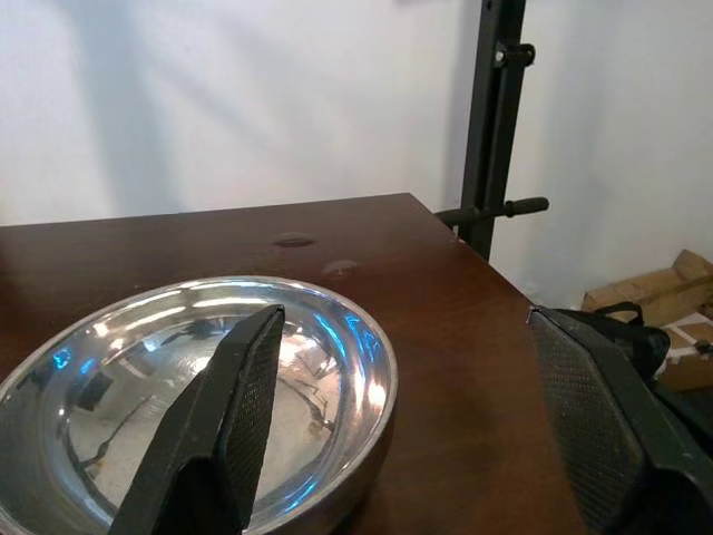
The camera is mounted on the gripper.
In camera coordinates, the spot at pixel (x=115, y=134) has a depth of 77 cm.
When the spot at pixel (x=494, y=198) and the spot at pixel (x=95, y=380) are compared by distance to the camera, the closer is the spot at pixel (x=95, y=380).
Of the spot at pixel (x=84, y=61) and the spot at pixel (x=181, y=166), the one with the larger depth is the spot at pixel (x=181, y=166).
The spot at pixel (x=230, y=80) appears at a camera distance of 78 cm.
